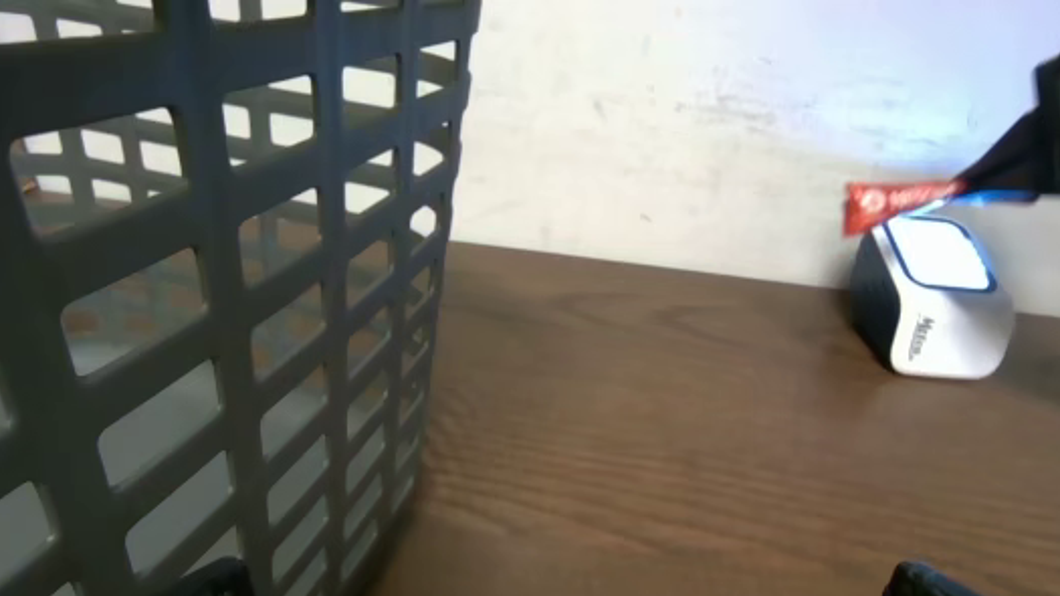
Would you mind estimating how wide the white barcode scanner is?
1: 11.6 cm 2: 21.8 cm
1: 11.6 cm
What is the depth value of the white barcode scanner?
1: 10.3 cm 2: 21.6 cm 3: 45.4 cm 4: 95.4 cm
3: 45.4 cm
